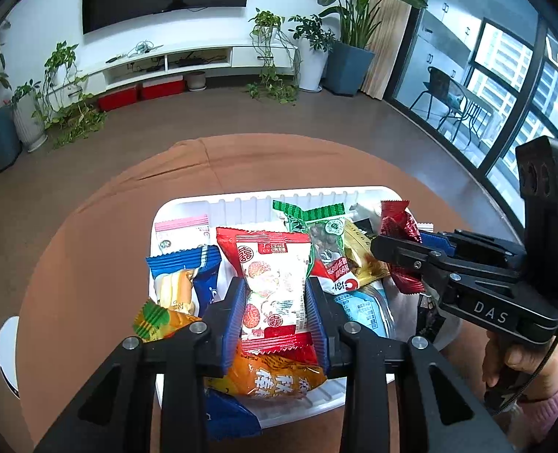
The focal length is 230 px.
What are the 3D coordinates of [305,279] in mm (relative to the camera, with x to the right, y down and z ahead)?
(15, 29, 123)

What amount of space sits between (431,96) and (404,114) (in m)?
0.484

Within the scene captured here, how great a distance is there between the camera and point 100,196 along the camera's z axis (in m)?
0.261

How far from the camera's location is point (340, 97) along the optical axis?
2.113 meters

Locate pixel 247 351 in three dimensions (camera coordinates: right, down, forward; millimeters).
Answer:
(-16, 66, 106)

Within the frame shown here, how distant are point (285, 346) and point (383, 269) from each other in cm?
13.6

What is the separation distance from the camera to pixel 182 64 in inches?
59.19

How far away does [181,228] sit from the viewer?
20.3 cm

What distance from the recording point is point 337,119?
5.575 ft

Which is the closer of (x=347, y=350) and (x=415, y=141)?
(x=347, y=350)

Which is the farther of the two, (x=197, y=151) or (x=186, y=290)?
(x=197, y=151)

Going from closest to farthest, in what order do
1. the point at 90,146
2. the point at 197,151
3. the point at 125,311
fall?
the point at 125,311
the point at 197,151
the point at 90,146

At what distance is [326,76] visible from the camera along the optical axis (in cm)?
208.9

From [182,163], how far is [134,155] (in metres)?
1.090

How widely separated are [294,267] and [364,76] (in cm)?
275.0

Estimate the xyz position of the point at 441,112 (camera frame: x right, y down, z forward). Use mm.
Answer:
(2033, -1422, 2021)

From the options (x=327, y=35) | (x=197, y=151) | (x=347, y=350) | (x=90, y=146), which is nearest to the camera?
(x=347, y=350)

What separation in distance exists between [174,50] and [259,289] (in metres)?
1.945

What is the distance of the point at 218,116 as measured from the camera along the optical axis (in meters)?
1.442

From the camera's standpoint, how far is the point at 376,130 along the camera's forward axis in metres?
1.745

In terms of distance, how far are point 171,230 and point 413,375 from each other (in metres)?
0.210

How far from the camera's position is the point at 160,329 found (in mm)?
112

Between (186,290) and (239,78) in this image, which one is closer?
(186,290)
